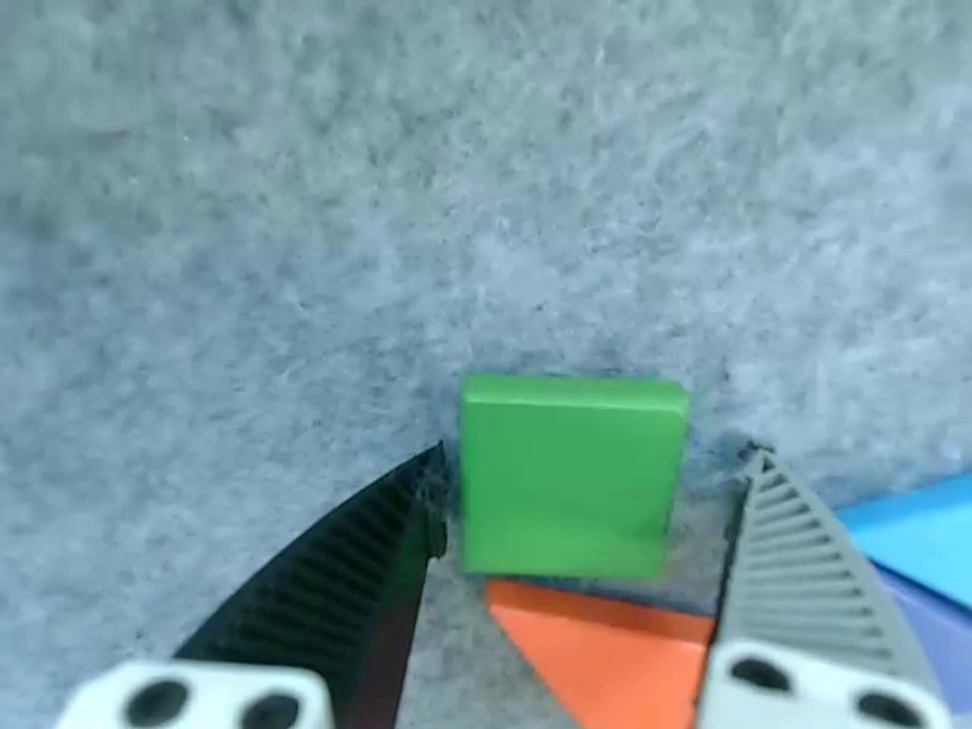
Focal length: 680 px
6 centimetres: is the green square wider than that?
Answer: No.
Compute the depth of the green square in camera coordinates. Roughly is fine.
Answer: 11 centimetres.
What's the length of the vector from the green square at (x=570, y=479) to the orange triangle at (x=608, y=655)? Roughly is fine.
Answer: 4 centimetres.
